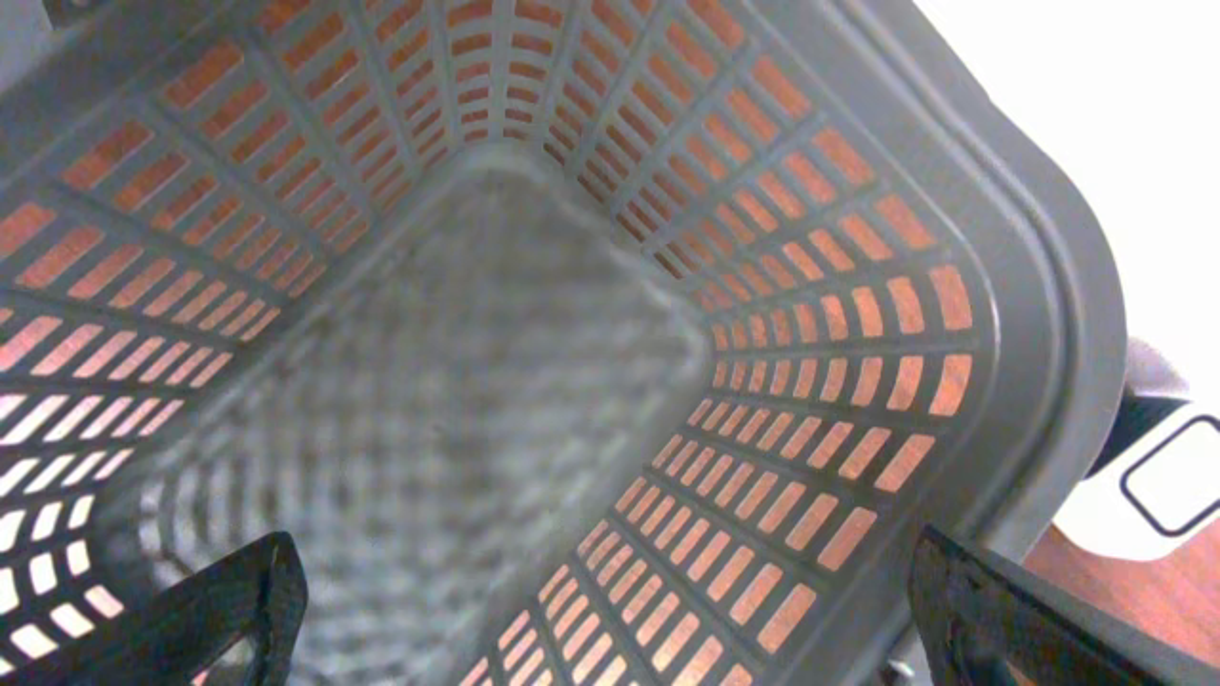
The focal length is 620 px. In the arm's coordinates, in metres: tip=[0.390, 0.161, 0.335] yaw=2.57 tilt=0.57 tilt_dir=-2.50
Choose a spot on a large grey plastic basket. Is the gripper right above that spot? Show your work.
Large grey plastic basket: at (586, 302)
Where the gripper would land: (502, 430)
Offset right in the image: about 0.053 m
Offset up in the image: about 0.085 m
Image right, in the arm's axes = (cos(yaw), sin(yaw)) = (cos(2.57), sin(2.57)) = (-0.841, 0.541)
Image up, in the arm's axes = (-sin(yaw), cos(yaw)) = (-0.541, -0.841)
Move = offset right * image right + offset up * image up = 0.053 * (-0.841, 0.541) + 0.085 * (-0.541, -0.841) = (-0.091, -0.043) m
Goal = tip + move = (0.390, 0.161) + (-0.091, -0.043) = (0.299, 0.118) m
Length of the move = sqrt((-0.091)^2 + (-0.043)^2) = 0.101 m
Lined up (within 0.02 m)? 0.101 >= 0.02, so no
